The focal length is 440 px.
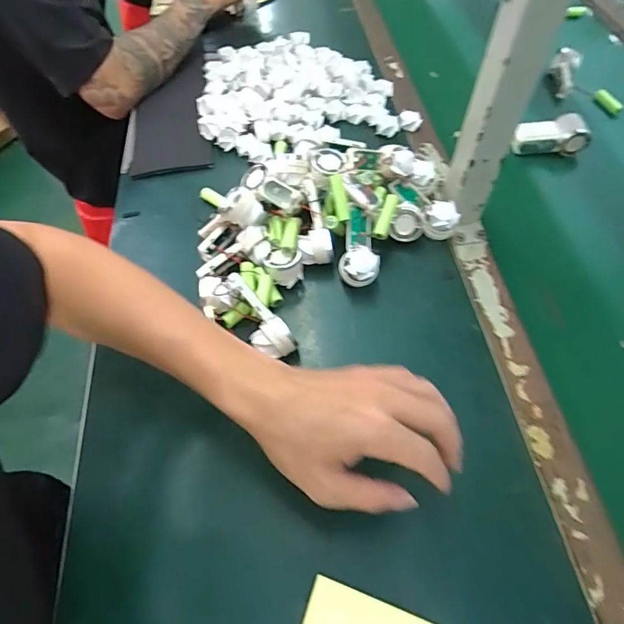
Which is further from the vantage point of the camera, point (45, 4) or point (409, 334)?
point (45, 4)

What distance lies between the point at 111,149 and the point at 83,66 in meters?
0.30

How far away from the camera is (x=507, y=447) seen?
39.2 cm

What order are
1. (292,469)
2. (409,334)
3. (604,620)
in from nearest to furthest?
(292,469)
(604,620)
(409,334)

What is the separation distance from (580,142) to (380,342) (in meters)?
0.42

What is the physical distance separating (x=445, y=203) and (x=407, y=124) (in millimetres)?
197

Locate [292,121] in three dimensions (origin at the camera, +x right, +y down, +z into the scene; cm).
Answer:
(-2.9, -27.6, 63.0)

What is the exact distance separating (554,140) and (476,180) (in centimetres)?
21.8

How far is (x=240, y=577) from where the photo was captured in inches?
13.64

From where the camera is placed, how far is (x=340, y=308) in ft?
1.56

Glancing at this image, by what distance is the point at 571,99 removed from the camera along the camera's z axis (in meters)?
0.68

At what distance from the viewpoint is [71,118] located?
849 mm

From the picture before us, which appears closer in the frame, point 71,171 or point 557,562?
point 557,562

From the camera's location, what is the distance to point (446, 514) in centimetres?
36.9

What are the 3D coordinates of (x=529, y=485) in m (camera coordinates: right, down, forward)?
(0.186, 0.148, 0.373)

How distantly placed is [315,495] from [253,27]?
0.90 meters

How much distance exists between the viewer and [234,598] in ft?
1.11

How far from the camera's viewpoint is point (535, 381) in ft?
1.38

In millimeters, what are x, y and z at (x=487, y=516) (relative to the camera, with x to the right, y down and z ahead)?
(147, 172, 365)

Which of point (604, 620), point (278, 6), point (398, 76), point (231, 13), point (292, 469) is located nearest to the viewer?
point (292, 469)

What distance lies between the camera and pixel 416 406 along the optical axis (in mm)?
305

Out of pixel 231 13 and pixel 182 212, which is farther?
pixel 231 13
